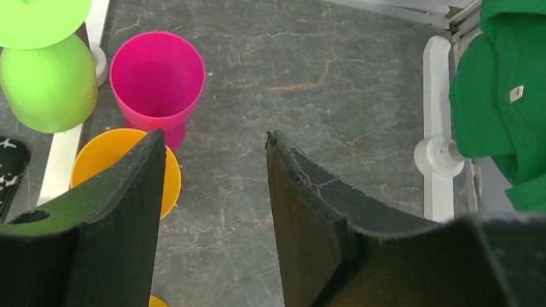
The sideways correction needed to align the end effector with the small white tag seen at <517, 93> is 28.4 cm right.
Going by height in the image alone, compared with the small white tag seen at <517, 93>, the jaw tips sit lower.
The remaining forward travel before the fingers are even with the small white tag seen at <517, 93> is 15.9 cm.
